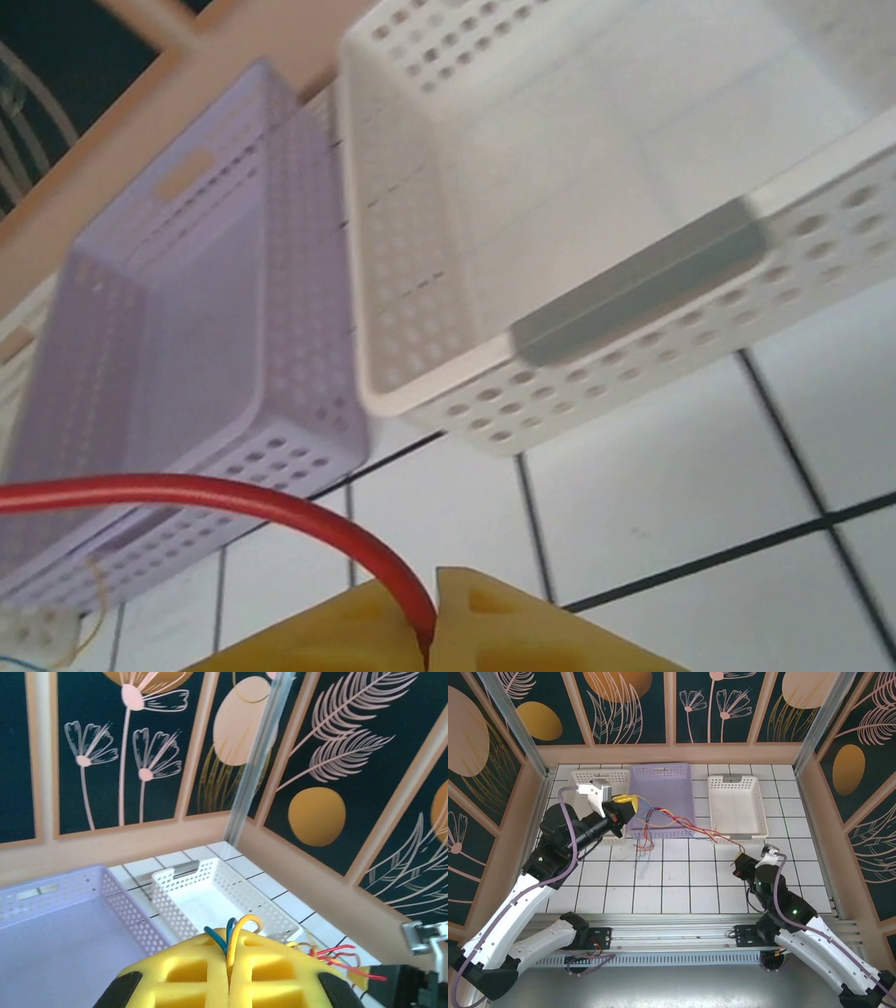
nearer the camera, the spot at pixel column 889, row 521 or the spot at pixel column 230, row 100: the spot at pixel column 889, row 521
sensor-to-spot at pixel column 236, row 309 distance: 20.6 inches
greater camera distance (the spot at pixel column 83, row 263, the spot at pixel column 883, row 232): the spot at pixel column 83, row 263
